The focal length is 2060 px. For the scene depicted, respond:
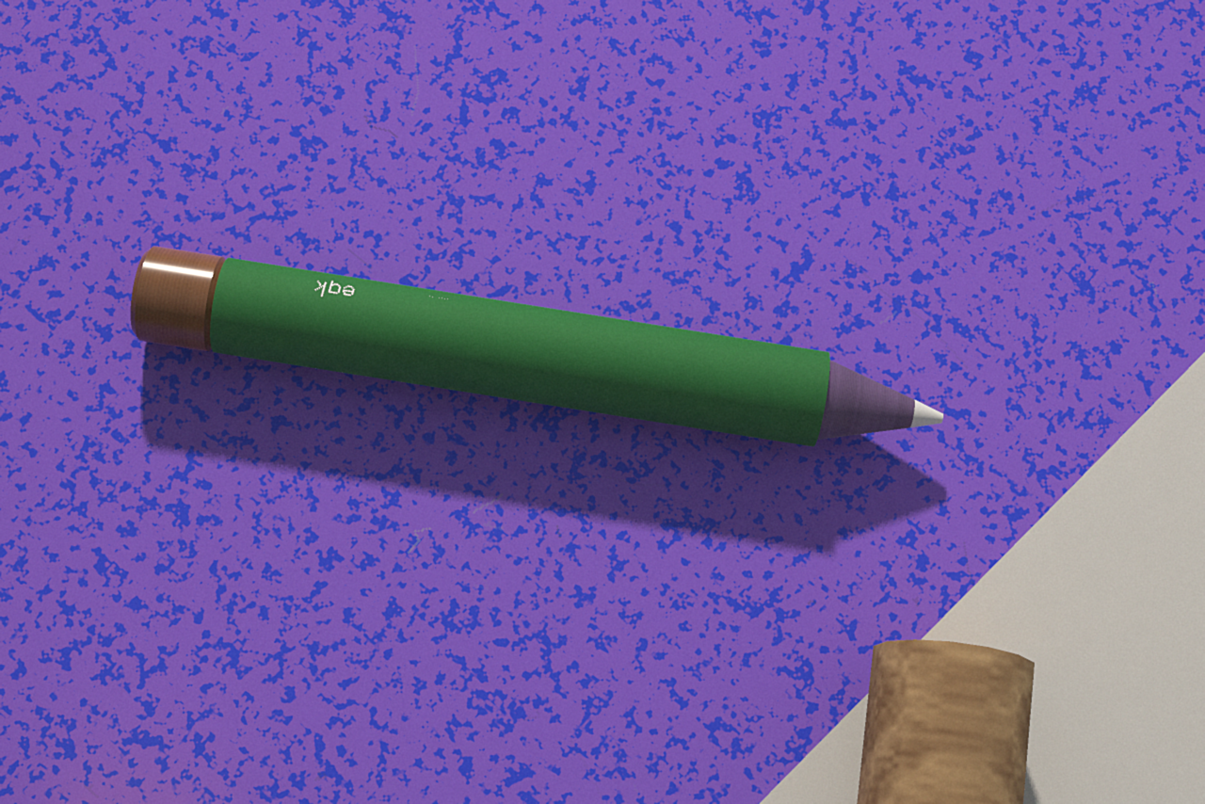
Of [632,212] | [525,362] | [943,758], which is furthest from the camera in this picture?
[632,212]

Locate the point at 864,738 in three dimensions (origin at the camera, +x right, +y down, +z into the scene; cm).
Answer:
(4.0, 5.1, 31.3)

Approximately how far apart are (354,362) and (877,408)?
0.276ft

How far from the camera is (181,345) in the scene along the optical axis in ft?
1.089

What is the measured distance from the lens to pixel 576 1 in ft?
1.184

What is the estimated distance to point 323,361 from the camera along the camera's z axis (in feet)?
1.082

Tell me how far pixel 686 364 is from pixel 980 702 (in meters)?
0.070

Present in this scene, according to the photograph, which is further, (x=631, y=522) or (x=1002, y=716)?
(x=631, y=522)

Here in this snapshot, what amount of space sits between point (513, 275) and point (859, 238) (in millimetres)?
59

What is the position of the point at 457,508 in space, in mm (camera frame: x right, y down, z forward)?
(-23, 17, 334)

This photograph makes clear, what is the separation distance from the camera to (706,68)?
358mm

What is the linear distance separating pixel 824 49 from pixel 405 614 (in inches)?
4.83

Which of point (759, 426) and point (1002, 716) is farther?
point (759, 426)

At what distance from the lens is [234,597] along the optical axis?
329 mm

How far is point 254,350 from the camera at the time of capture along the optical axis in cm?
33.0

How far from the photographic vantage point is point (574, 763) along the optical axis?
0.324m

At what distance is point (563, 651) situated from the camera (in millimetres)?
329

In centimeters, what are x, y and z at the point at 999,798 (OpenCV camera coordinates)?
(5.8, 5.8, 30.1)

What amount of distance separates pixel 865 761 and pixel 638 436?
0.066m

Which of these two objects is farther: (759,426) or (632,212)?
(632,212)

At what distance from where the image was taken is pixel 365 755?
0.323 meters

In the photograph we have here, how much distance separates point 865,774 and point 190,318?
127 mm

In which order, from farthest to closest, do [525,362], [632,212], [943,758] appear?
[632,212], [525,362], [943,758]
